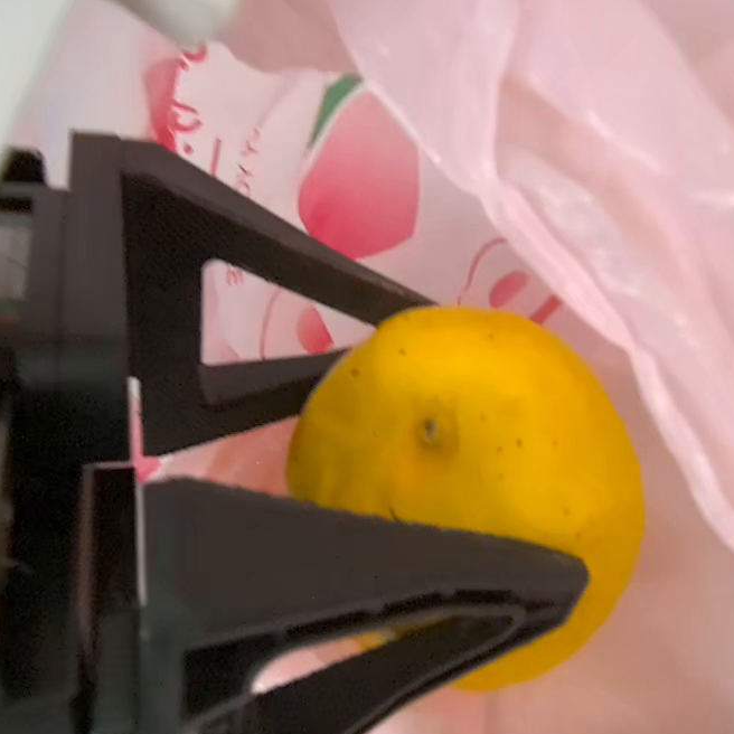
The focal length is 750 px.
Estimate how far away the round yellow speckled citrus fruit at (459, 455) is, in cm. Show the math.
Real size ≈ 6.9 cm
Edge pixels: (362, 343), (604, 622)
Size in the image = √((604 - 362)² + (622 - 343)²) = 369 px
Depth = focal length · real size / size in the image = 750 · 6.9 / 369 = 14.0 cm
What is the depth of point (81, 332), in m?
0.10
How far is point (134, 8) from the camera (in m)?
0.08
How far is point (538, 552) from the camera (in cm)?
12.5
